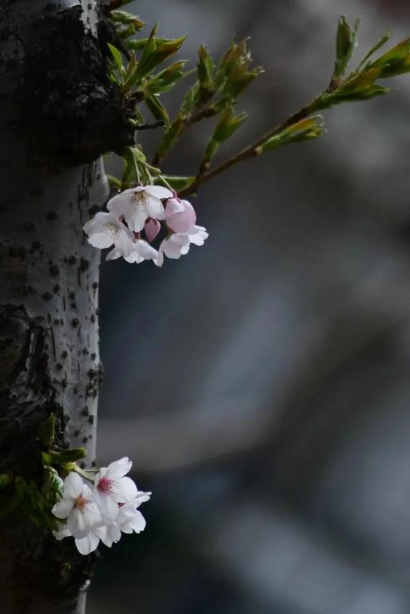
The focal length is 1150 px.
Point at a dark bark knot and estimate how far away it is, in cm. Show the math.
Location: (69, 96)
Opposite edges: (51, 8), (82, 162)
Span in the image = sqrt((82 - 51)**2 + (162 - 8)**2) = 157 px
True span ~ 7.6 cm
Distance = focal length * true span / span in the image = 1150 * 7.6 / 157 = 55.7 cm
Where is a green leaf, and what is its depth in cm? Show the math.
Location: (295, 134)
Opposite edges: (257, 150), (322, 122)
Span in the image = sqrt((322 - 257)**2 + (150 - 122)**2) = 71 px
True span ~ 3.9 cm
Distance = focal length * true span / span in the image = 1150 * 3.9 / 71 = 63.2 cm
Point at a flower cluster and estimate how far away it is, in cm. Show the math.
Location: (148, 221)
Opposite edges: (82, 228), (202, 226)
Span in the image = sqrt((202 - 82)**2 + (228 - 226)**2) = 120 px
True span ~ 5.8 cm
Distance = focal length * true span / span in the image = 1150 * 5.8 / 120 = 55.6 cm
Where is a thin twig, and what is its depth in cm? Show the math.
Location: (248, 150)
Opposite edges: (180, 196), (317, 100)
Span in the image = sqrt((317 - 180)**2 + (196 - 100)**2) = 167 px
True span ~ 8.8 cm
Distance = focal length * true span / span in the image = 1150 * 8.8 / 167 = 60.6 cm
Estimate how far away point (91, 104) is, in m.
0.539
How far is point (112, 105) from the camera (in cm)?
53.9
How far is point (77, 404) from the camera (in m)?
0.609
